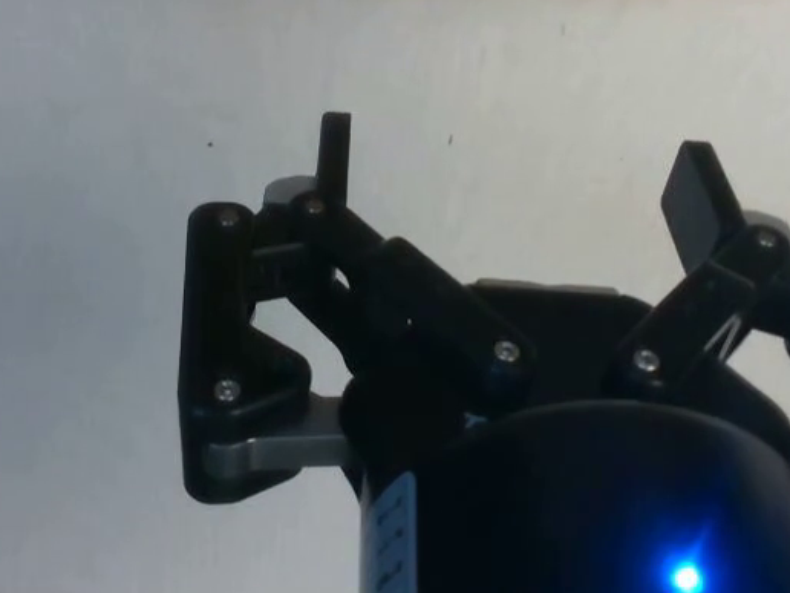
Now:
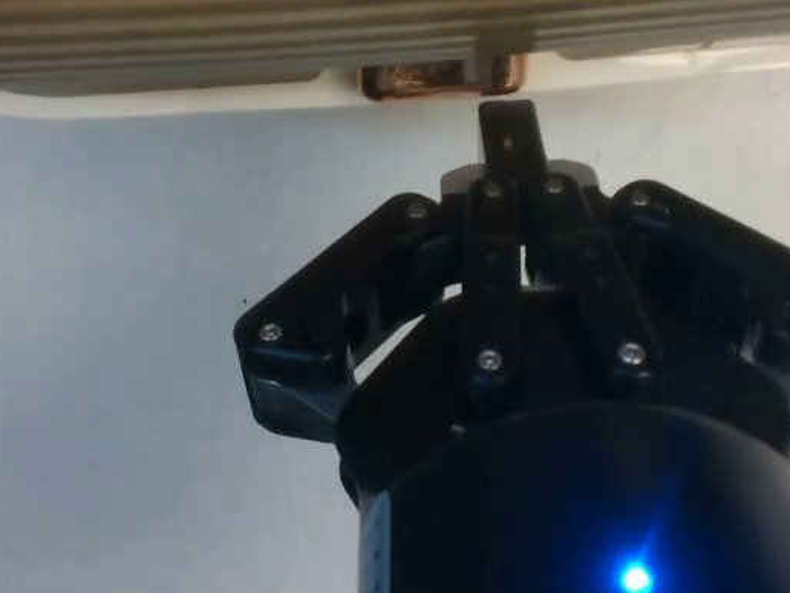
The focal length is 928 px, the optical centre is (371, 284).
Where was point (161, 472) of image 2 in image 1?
[109, 311]
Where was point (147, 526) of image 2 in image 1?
[90, 364]
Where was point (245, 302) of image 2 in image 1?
[211, 146]
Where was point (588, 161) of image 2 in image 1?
[555, 35]
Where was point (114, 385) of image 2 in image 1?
[69, 219]
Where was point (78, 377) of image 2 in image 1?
[34, 208]
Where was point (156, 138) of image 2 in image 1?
out of view
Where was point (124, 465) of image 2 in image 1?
[73, 301]
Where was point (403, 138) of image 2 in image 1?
out of view
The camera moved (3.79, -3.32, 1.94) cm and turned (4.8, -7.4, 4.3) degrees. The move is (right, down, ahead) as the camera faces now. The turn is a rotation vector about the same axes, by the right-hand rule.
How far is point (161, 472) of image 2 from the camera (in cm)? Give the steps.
In image 1: (109, 311)
Lens distortion: small
With the camera's turn undone = (109, 311) rotated by (-4.8, 7.4, -4.3) degrees = (239, 402)
Parallax in x = 239 - 161 = 78 px
Pixels from centre = 239 - 371 = -132 px
Depth = (focal length * move right - pixels from centre * move ahead) / parallax = (928 * 3.79 - (-132) * 1.94) / 78 = (3517.12 - (-256.08)) / 78 = 3773.2 / 78 = 48.4 cm
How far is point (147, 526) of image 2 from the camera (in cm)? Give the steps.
In image 1: (90, 364)
Lens distortion: small
With the camera's turn undone = (90, 364) rotated by (-4.8, 7.4, -4.3) degrees = (224, 456)
Parallax in x = 224 - 147 = 77 px
Pixels from centre = 224 - 371 = -147 px
Depth = (focal length * move right - pixels from centre * move ahead) / parallax = (928 * 3.79 - (-147) * 1.94) / 77 = (3517.12 - (-285.18)) / 77 = 3802.3 / 77 = 49.4 cm
